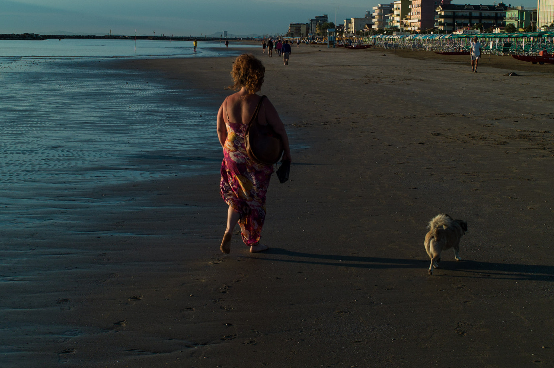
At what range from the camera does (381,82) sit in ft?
71.1

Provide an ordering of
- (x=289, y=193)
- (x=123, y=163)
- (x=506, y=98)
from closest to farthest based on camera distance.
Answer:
(x=289, y=193)
(x=123, y=163)
(x=506, y=98)

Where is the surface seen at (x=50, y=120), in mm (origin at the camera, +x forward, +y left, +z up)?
(12629, 4657, 1300)

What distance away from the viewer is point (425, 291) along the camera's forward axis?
13.2 feet

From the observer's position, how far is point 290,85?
21758mm

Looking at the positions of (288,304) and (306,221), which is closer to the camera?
(288,304)

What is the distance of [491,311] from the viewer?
372 cm

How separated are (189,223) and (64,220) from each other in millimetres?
1136

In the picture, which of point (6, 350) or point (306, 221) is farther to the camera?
point (306, 221)

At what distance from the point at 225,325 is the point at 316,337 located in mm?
533

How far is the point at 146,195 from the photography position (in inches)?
257

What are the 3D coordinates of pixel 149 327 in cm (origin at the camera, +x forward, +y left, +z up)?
(346, 72, -81)

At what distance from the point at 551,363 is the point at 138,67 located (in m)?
37.4

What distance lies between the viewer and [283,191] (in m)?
6.70

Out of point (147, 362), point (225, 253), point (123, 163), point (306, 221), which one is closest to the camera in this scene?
point (147, 362)

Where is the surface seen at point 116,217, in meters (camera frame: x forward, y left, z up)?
(5.66, 1.48, -0.31)

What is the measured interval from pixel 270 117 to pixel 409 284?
1533 millimetres

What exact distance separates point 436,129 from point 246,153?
720 centimetres

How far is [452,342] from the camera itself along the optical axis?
3.30 m

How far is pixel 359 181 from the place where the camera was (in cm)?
707

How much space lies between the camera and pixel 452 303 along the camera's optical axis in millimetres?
3832

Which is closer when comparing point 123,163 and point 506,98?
point 123,163

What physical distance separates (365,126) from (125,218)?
22.0 ft
